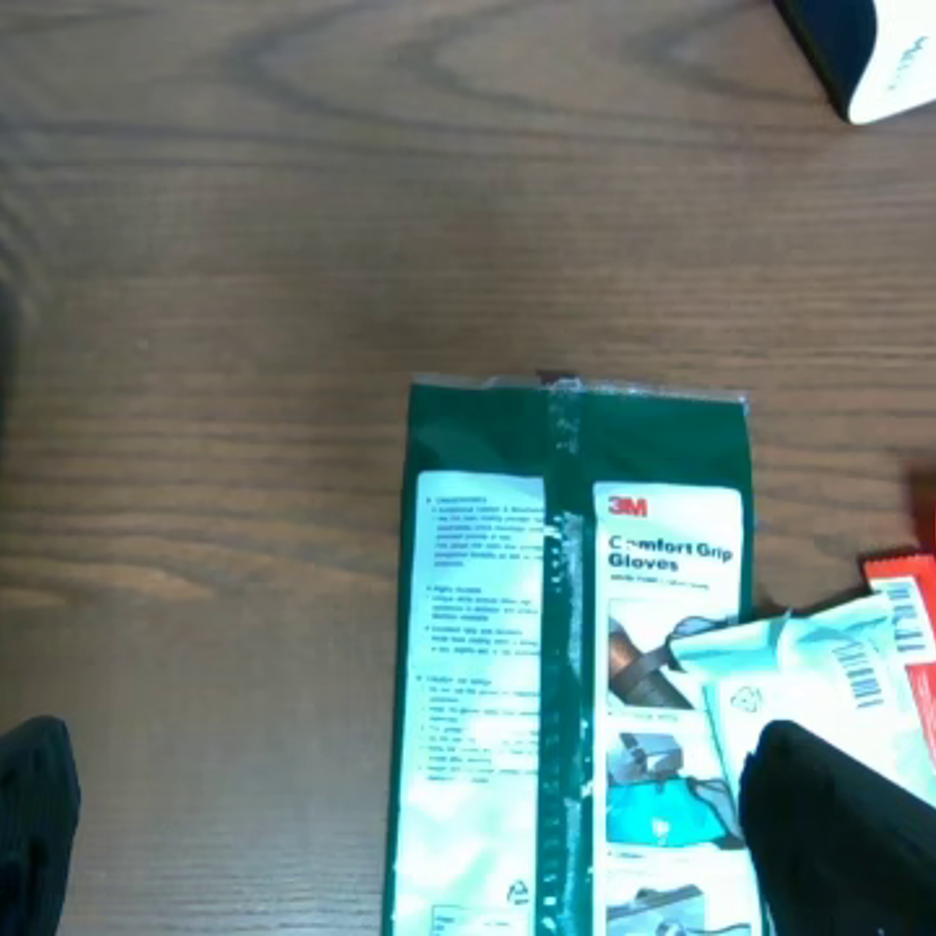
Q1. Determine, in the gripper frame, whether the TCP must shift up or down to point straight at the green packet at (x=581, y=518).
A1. down

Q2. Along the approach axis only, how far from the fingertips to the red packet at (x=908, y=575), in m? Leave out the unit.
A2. 0.200

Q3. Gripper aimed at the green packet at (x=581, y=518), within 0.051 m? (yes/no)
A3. No

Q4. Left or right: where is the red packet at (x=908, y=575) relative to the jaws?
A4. right

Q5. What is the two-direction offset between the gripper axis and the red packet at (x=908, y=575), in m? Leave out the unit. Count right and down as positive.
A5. [0.193, 0.106]

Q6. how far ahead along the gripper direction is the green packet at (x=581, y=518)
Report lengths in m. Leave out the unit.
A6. 0.216

